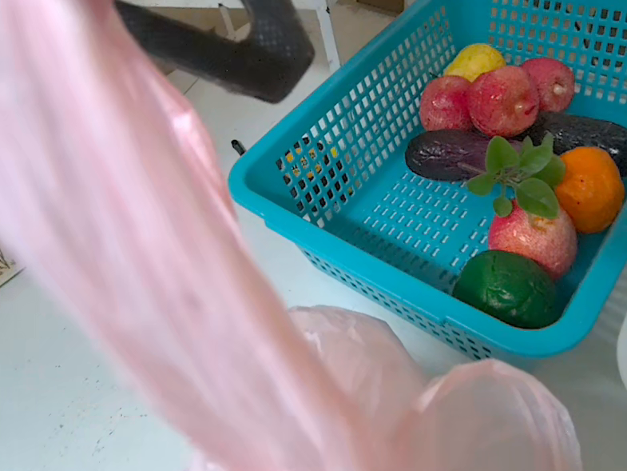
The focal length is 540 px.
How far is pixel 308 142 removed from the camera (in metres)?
0.439

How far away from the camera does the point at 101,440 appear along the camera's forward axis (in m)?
0.411

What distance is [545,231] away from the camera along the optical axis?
0.359 m

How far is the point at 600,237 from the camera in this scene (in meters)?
0.399

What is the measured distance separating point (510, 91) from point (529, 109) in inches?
0.96

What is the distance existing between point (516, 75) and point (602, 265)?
0.212 m

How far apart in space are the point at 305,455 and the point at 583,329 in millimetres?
215

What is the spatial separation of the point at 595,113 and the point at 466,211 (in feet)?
0.539

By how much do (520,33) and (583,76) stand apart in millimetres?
73

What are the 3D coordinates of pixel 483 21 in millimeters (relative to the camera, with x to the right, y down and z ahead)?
(177, -206, 530)

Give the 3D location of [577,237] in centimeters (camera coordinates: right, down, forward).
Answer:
(20.5, 0.0, 40.6)

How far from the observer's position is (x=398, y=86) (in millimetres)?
498

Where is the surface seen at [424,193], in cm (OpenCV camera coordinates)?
(10.3, -3.7, 48.2)

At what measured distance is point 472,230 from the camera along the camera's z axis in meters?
0.443

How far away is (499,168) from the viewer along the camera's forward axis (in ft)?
1.193

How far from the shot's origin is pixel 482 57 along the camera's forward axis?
50.6 cm

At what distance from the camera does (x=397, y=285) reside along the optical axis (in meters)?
0.302
